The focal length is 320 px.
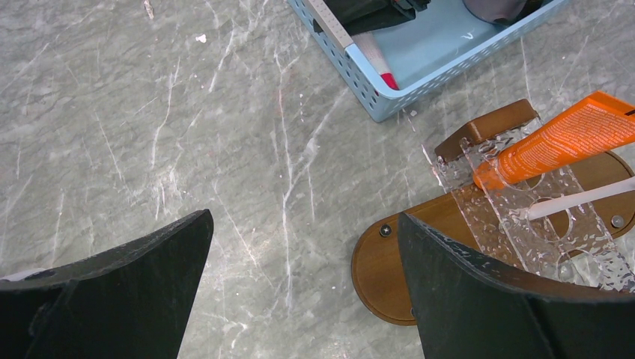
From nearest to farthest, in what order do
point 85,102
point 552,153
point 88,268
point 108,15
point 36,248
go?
point 88,268
point 552,153
point 36,248
point 85,102
point 108,15

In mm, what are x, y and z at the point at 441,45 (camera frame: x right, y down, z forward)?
(148, -161, 380)

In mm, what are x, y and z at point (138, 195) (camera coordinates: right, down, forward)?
(-185, 15, 335)

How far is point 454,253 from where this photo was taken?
0.313 feet

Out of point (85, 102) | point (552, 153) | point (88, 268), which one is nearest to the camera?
point (88, 268)

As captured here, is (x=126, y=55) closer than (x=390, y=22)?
No

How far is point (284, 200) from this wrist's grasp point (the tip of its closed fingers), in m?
0.191

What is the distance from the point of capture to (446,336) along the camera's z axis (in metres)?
0.093

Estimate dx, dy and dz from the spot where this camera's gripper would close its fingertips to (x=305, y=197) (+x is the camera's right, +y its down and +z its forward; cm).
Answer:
(-0.6, 0.0, 19.1)

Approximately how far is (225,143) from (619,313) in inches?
13.47

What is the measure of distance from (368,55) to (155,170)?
26.1 cm

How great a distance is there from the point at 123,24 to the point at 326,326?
0.409 m

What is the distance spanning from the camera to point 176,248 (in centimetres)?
11.2

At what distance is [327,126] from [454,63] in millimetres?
139

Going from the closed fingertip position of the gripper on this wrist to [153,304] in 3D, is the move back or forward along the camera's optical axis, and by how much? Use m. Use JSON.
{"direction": "back", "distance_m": 0.053}

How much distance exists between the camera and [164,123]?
0.353 meters

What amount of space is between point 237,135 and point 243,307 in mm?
177

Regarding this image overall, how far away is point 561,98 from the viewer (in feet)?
1.226

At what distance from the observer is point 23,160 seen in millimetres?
339

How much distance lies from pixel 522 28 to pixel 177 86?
37.0 cm

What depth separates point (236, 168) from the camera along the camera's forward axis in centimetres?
34.4

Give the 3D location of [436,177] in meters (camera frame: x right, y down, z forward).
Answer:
(0.130, -0.004, 0.350)

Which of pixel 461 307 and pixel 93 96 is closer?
pixel 461 307

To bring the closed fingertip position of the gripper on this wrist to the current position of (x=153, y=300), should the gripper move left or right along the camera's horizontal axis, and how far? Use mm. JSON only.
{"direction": "left", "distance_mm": 43}

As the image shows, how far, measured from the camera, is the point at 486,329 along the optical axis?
0.237 feet

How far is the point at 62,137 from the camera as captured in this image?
0.345 metres

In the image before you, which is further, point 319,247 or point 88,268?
point 319,247
